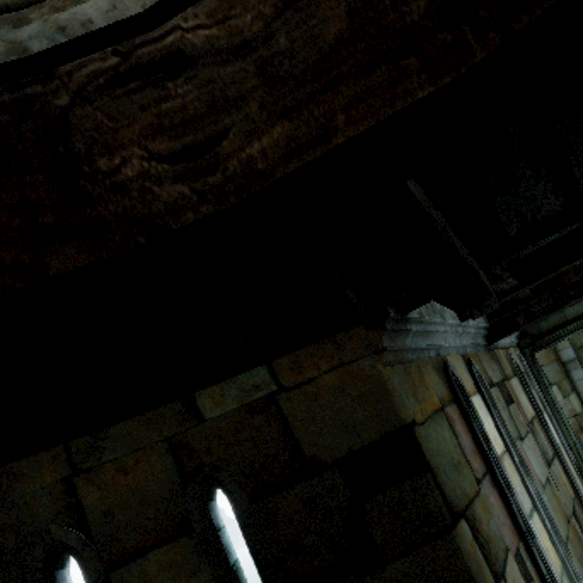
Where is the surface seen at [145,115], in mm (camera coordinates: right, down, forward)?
(-262, -326, 1163)

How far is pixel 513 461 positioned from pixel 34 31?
5202 millimetres

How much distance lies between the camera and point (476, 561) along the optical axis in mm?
3379

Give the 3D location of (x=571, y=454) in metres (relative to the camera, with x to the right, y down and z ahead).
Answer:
(4.70, 2.74, 8.21)

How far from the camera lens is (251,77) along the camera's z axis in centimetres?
111

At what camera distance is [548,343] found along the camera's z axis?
9.19 meters

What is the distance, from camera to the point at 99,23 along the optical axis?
1174mm

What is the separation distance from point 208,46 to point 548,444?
7552 millimetres

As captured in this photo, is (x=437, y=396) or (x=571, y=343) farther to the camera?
(x=571, y=343)

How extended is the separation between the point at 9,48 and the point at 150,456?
2889mm

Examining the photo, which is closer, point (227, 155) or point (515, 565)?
point (227, 155)

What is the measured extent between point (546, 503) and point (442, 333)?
2.42m

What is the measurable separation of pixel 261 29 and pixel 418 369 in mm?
3422

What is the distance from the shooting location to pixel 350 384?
12.2 ft

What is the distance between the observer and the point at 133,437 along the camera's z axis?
144 inches

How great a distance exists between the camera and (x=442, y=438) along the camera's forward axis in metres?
3.89

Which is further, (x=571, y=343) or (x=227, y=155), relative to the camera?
(x=571, y=343)

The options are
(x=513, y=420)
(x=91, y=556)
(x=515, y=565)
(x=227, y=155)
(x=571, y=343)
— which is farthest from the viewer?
(x=571, y=343)

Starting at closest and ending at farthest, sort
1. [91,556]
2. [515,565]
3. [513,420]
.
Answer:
[91,556]
[515,565]
[513,420]

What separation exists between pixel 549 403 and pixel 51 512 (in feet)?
26.5

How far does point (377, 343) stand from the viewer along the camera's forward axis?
393 cm

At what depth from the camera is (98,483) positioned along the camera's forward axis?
354cm

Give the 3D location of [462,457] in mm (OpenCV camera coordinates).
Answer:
(1340, 1307, 3966)
